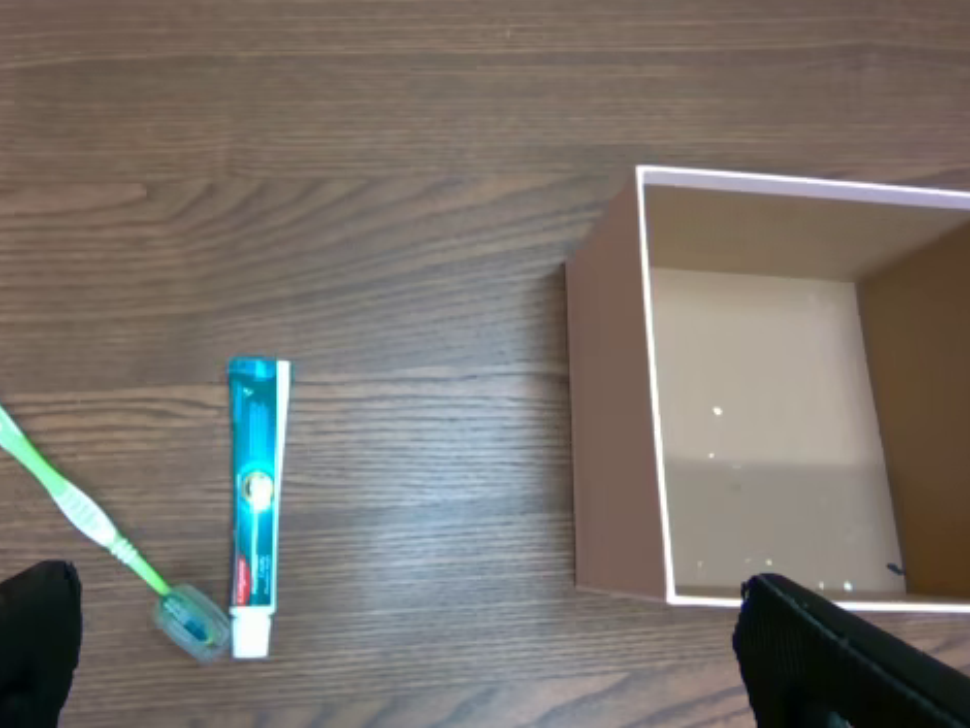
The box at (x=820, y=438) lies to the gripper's right.
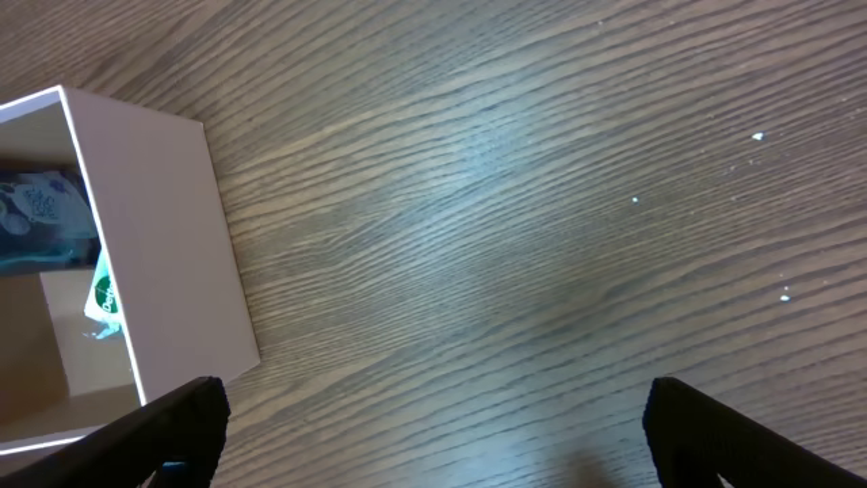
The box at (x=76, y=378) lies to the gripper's left.
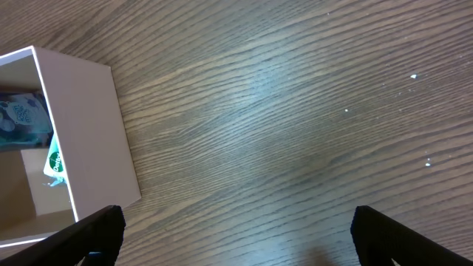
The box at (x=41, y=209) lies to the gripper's left.
